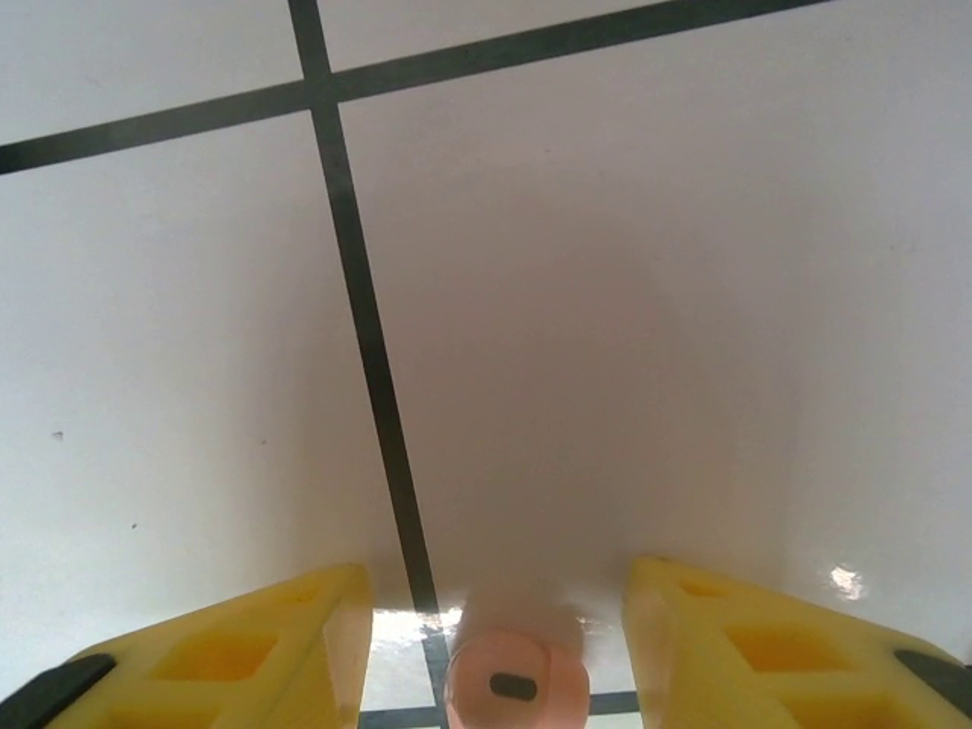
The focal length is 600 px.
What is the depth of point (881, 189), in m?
0.078
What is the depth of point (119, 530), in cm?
10.0
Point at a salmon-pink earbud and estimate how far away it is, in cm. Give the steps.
Position in the image: (518, 684)
Edge pixels: (447, 679), (586, 679)
Apparent size = 586 - 447 = 139 px
Real size: about 2.1 cm
Depth = focal length * real size / apparent size = 600 * 2.1 / 139 = 9.1 cm
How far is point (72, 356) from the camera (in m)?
0.094
